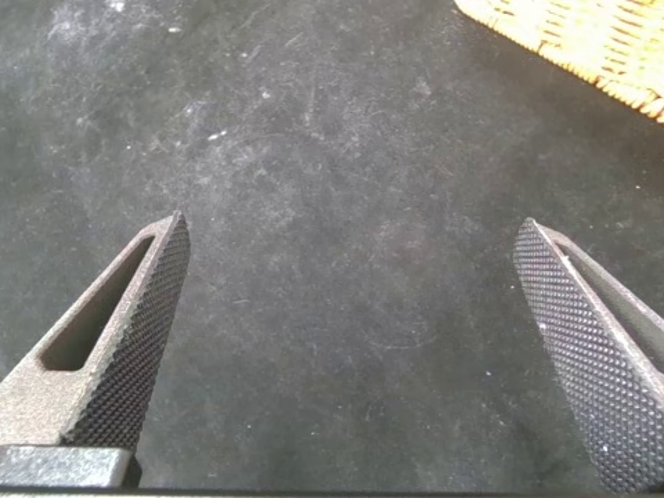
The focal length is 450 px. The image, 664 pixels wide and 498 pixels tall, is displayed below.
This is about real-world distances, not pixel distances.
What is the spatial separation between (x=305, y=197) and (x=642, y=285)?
0.154m

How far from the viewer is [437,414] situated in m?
0.189

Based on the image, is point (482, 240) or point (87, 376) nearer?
point (87, 376)

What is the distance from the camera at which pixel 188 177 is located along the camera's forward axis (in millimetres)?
257

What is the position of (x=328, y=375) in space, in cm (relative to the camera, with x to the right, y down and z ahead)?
(-0.2, 5.8, 20.5)

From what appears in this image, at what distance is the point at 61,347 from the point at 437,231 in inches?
6.45

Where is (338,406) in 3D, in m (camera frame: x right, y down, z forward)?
(0.003, 0.070, 0.200)

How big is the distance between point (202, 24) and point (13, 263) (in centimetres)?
19.2

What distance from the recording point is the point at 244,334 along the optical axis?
0.724 feet

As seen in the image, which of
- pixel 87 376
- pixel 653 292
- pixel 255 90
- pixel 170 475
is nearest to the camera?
pixel 87 376

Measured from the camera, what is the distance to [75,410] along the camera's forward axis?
3.00 inches

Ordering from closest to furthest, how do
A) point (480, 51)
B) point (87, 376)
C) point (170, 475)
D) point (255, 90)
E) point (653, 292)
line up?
point (87, 376) → point (653, 292) → point (170, 475) → point (480, 51) → point (255, 90)

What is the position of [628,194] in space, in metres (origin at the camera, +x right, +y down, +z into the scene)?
(0.127, -0.023, 0.196)

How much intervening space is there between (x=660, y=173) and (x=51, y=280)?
31.2 centimetres

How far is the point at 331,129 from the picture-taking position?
9.57 inches

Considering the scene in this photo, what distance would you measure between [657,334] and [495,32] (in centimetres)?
19.7

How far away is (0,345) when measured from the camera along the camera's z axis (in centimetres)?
24.6

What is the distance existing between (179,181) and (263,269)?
0.256 ft

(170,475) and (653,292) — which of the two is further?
(170,475)

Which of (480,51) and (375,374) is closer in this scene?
(375,374)

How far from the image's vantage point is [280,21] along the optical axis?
27.4 centimetres

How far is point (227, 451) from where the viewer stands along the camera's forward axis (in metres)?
0.205

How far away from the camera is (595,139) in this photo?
20.6 centimetres
